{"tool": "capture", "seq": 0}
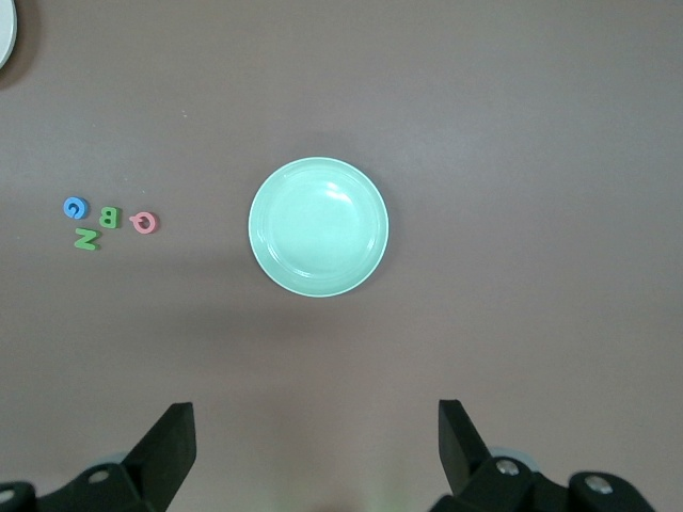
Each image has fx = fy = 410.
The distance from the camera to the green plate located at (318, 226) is 605 mm.
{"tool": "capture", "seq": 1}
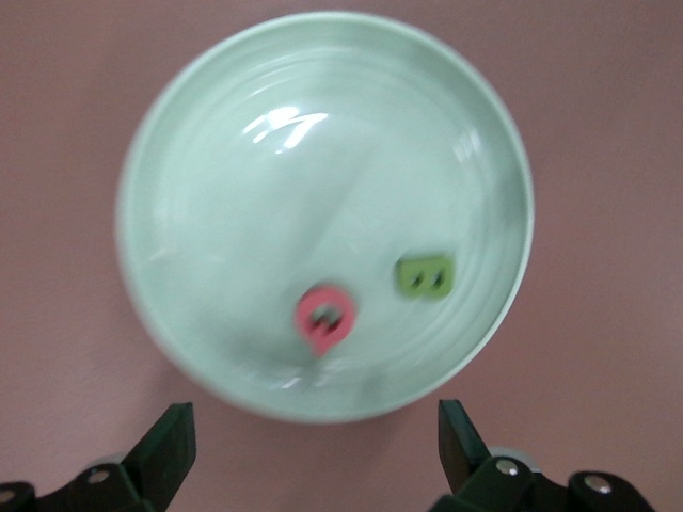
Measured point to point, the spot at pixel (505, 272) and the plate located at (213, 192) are 156 mm apart.
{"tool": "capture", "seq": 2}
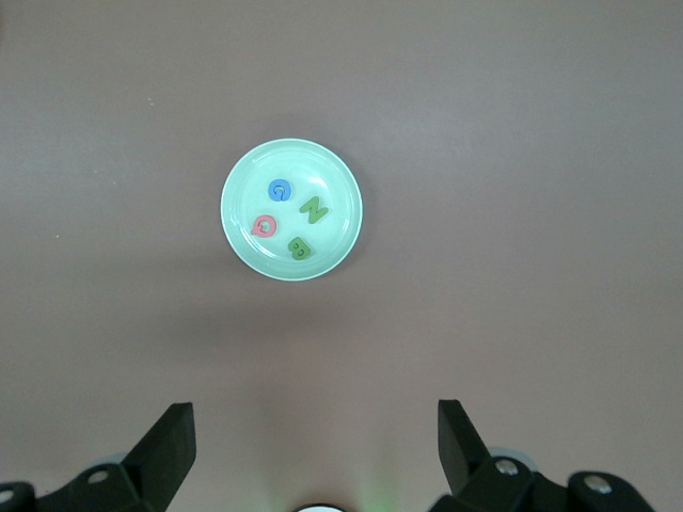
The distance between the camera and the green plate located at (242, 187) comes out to 586 mm.
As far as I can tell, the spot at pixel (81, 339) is 641 mm from the camera.
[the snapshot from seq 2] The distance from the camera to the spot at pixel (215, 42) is 561 mm.
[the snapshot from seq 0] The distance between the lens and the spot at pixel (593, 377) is 631 mm.
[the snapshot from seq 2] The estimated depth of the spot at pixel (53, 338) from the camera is 642 mm.
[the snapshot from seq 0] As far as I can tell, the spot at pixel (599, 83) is 567 mm from the camera.
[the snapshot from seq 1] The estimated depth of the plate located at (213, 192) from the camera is 206 mm.
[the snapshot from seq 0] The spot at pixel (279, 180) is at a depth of 583 mm.
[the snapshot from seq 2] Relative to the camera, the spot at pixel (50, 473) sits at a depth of 683 mm.
